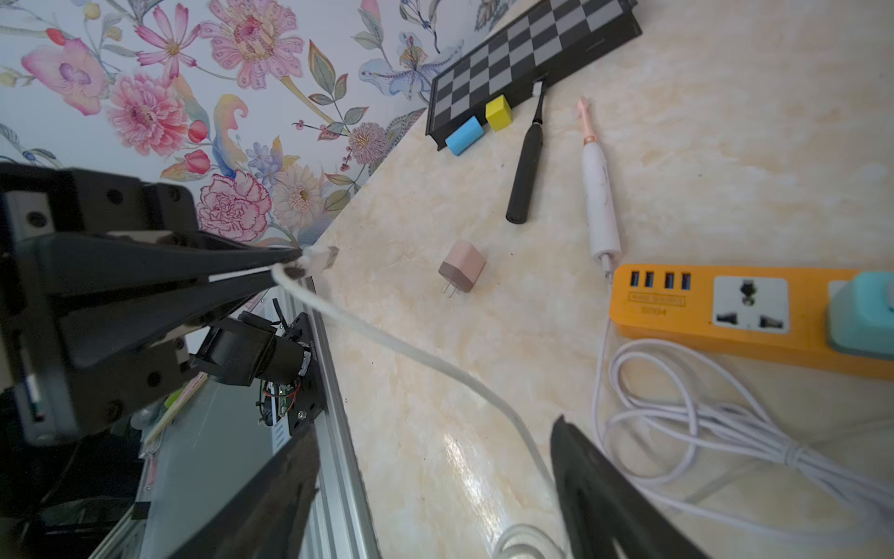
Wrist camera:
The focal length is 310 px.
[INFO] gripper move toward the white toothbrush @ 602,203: right by 6 inches; up by 0 inches; forward by 9 inches
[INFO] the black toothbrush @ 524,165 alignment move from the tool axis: right by 4 inches; up by 1 inch
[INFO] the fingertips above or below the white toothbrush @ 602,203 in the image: below
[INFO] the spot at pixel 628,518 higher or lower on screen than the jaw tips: lower
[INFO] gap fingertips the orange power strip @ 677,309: 8 inches
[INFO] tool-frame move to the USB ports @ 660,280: right by 6 inches; down by 1 inch; forward by 6 inches
